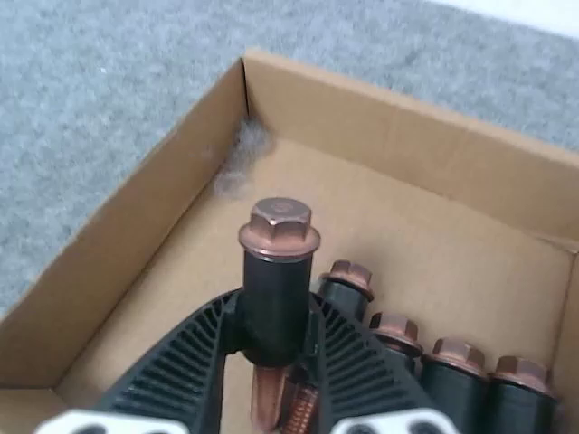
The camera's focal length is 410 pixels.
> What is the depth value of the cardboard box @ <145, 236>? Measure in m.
0.152 metres, roughly.
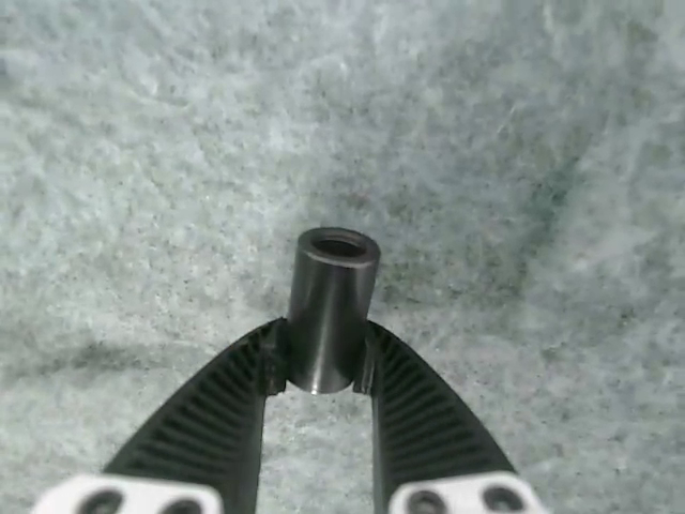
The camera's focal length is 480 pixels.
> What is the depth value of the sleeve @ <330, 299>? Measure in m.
0.100 metres, roughly.
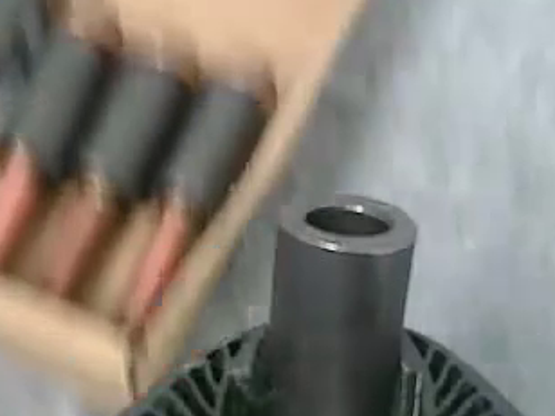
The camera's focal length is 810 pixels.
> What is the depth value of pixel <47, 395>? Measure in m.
0.182 metres, roughly.
